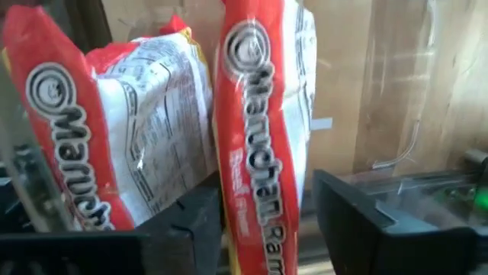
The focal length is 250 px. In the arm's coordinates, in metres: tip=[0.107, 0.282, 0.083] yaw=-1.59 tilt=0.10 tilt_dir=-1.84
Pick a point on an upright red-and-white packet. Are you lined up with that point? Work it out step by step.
Upright red-and-white packet: at (259, 145)
Where the gripper would land: (272, 179)
Offset right in the image ≈ -0.008 m
Offset up in the image ≈ 0.025 m
Image right, in the arm's axes = (cos(yaw), sin(yaw)) = (cos(-1.59), sin(-1.59)) = (-0.019, -1.000)
Image up, in the arm's axes = (-sin(yaw), cos(yaw)) = (1.000, -0.019)
Move = offset right × image right + offset up × image up = -0.008 × (-0.019, -1.000) + 0.025 × (1.000, -0.019) = (0.025, 0.008) m
Target = tip + move = (0.107, 0.282) + (0.025, 0.008) = (0.132, 0.290) m
Length of the move = √(0.025² + 0.008²) = 0.026 m
Lined up (within 0.02 m)? 0.026 ≥ 0.02, so no
